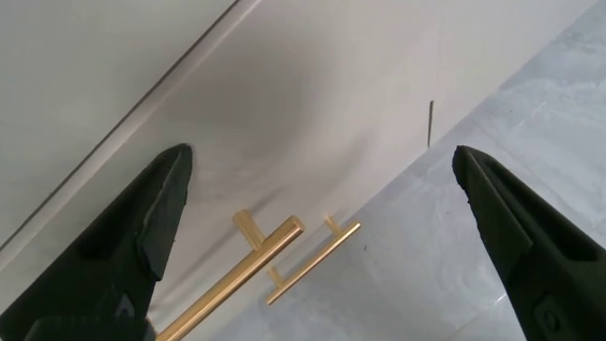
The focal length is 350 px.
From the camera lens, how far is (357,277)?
0.633 metres

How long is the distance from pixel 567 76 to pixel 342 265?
19.59 inches

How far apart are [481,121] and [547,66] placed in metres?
0.138

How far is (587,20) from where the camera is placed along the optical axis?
1.904ft

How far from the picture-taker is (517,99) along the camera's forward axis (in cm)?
59.3

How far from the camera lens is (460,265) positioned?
1.921ft

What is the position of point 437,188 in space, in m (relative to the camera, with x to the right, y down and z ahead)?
(0.233, 0.031, 0.611)

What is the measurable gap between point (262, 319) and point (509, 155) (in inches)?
21.04

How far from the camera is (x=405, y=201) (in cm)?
62.4

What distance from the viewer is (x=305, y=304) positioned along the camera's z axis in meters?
0.657

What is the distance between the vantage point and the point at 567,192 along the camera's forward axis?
0.556m

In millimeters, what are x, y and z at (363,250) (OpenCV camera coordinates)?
(109, 145, 636)

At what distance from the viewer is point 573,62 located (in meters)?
0.576

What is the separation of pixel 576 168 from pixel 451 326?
324mm

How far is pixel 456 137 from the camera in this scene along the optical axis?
61.2 centimetres

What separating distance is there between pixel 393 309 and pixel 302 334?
175mm

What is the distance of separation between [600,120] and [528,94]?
4.29 inches

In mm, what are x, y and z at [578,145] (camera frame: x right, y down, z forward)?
(441, -39, 560)
